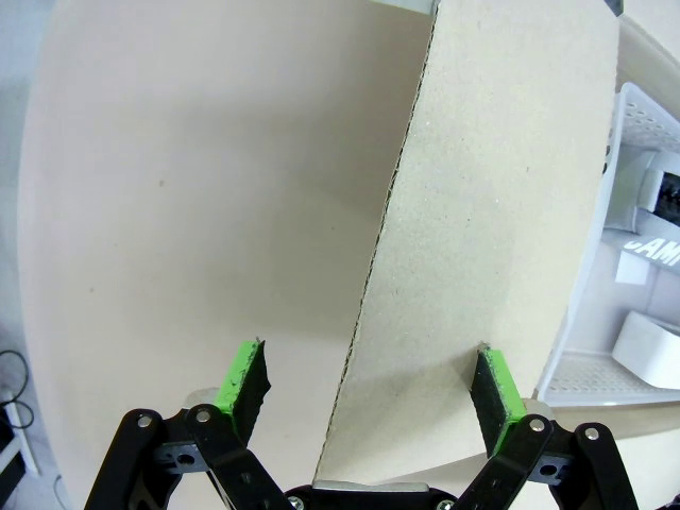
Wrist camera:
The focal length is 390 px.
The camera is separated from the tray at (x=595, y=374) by 288 mm.
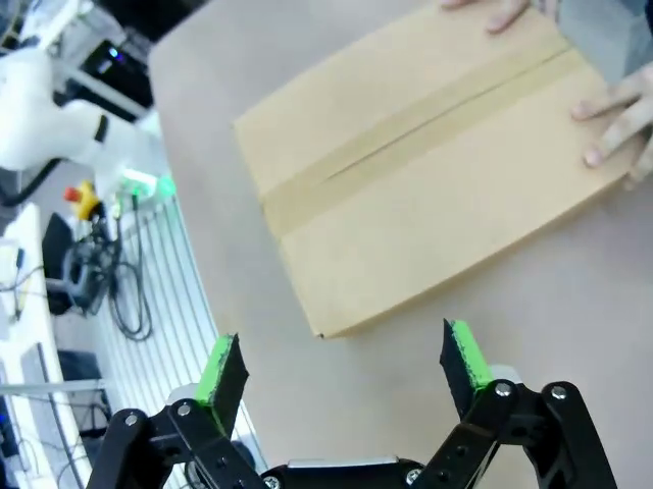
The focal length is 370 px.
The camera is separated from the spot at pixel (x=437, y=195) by 287 mm.
